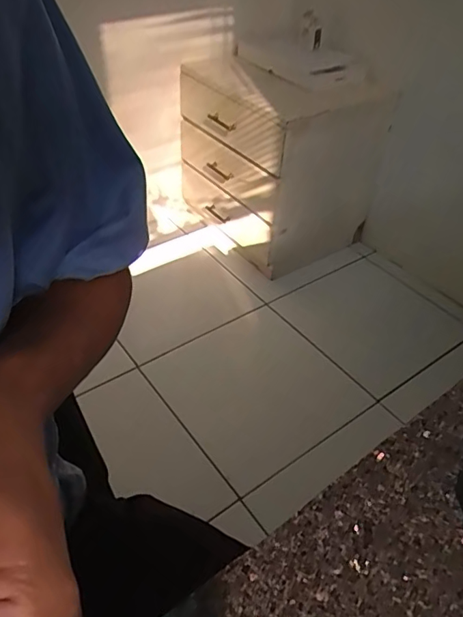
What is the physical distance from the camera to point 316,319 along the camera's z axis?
52.09 inches

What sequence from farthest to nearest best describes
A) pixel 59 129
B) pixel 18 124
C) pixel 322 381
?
pixel 322 381 > pixel 59 129 > pixel 18 124

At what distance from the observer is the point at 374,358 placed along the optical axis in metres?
1.199

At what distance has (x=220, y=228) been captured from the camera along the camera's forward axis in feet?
5.193

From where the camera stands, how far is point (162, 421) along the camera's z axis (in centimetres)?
110.1

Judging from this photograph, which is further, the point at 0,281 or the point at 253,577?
the point at 0,281

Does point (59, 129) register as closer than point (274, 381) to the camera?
Yes

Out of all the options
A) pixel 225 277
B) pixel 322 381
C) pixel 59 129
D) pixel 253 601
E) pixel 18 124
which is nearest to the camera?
pixel 253 601

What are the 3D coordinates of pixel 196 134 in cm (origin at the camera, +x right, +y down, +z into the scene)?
(-10.7, -53.3, 150.8)

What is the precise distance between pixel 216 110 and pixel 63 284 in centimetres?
118.8

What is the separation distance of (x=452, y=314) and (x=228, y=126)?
31.92 inches

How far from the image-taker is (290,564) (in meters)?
0.142

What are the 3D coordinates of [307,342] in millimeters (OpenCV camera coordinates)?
(201, 91, 1303)

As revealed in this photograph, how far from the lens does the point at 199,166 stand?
61.31 inches

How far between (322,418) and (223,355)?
15.19 inches

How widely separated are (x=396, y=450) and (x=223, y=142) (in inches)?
52.98

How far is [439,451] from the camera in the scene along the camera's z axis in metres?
0.171

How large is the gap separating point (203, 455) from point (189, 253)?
0.805 meters

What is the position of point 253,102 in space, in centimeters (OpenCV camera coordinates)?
(5.6, -52.2, 125.0)

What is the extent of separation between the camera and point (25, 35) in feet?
0.754

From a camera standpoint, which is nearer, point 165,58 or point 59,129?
point 59,129

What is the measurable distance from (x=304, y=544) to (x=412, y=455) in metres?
0.051

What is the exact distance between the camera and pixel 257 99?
1255mm
